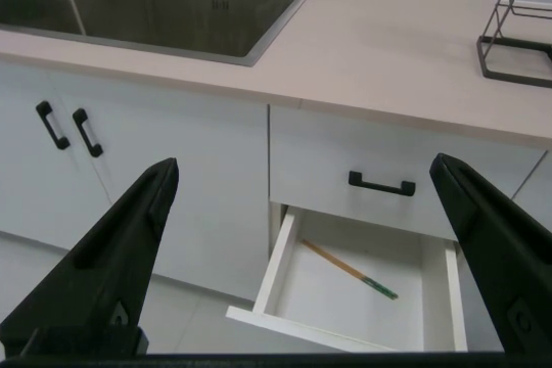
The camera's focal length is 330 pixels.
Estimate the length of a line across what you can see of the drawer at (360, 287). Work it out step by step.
Real span ≈ 33.2 cm
Edge pixels: (267, 268), (462, 309)
Span in the image = sqrt((462 - 267)^2 + (309 - 268)^2) = 199 px
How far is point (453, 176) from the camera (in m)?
0.118
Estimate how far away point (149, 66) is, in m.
0.507
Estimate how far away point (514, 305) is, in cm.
8.6
